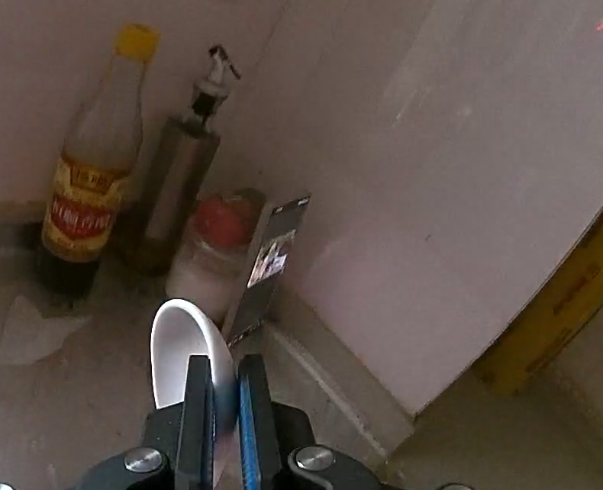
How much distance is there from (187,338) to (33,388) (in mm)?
256

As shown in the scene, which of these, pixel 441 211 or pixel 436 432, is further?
pixel 436 432

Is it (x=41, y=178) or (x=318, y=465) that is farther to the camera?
(x=41, y=178)

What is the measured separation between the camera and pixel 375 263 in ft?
1.52

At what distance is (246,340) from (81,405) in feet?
0.67

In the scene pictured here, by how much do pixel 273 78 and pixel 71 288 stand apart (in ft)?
1.00

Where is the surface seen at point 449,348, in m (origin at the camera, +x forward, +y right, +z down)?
(0.429, 0.144, 0.097)

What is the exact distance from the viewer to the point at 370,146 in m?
0.45

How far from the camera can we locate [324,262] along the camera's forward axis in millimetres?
497

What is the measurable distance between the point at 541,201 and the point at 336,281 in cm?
22.6

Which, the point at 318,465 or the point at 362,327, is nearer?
the point at 318,465

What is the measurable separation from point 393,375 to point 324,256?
0.14m

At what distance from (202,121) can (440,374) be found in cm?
33.8

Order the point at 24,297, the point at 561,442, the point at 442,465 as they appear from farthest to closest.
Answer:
the point at 561,442, the point at 442,465, the point at 24,297

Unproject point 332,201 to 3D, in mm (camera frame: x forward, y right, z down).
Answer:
(481, 32, -44)

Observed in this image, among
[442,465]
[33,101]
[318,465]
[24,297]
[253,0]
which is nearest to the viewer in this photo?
[318,465]

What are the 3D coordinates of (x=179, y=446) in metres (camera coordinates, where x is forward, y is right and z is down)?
(0.082, -0.022, 0.039)

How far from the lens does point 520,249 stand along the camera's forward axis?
37.8 cm

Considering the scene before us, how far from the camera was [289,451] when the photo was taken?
84 millimetres

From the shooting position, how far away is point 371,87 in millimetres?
434

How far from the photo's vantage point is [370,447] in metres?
0.46

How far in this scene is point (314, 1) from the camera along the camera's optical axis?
0.45 metres

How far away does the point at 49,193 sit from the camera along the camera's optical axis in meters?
0.38
